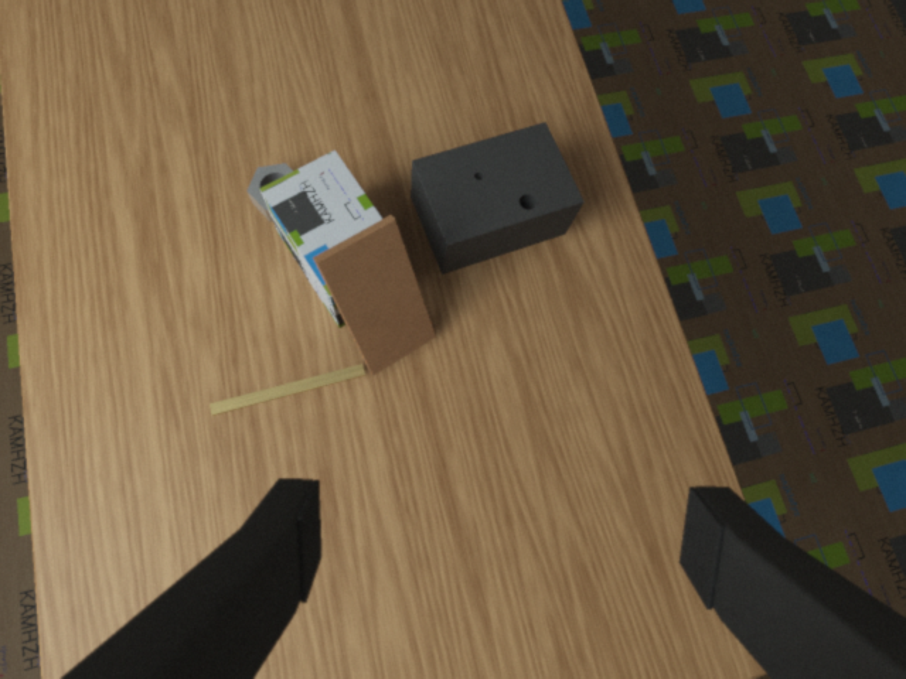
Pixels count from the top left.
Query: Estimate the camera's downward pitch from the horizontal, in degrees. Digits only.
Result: 73
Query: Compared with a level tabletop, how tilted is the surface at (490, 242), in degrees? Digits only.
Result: 90
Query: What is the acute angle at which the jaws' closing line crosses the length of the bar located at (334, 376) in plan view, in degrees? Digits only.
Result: 17
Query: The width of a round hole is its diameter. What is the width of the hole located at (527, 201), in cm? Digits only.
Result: 1.3
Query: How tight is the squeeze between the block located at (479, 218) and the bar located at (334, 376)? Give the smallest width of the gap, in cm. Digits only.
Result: 9.8
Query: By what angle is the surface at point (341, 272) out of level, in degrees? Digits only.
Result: 60
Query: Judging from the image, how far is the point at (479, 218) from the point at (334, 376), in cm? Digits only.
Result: 16.1
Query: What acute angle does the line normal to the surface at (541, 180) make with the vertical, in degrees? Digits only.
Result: 0
